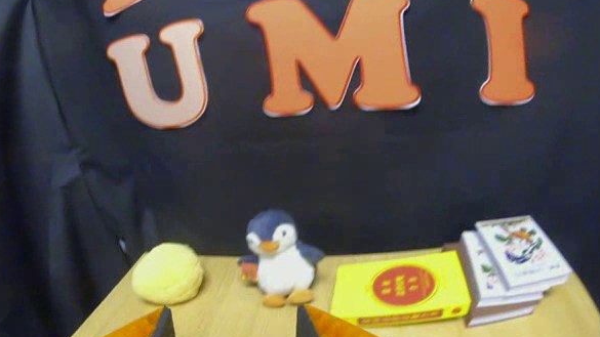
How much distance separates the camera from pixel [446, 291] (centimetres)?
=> approximately 55.0 centimetres
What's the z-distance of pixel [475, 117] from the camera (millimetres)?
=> approximately 701 millimetres
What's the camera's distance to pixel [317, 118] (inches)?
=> approximately 30.3 inches
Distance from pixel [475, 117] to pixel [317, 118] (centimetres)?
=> approximately 37.8 centimetres
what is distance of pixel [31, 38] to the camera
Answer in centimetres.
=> approximately 76.0 centimetres
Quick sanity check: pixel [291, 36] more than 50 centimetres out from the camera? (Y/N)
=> Y
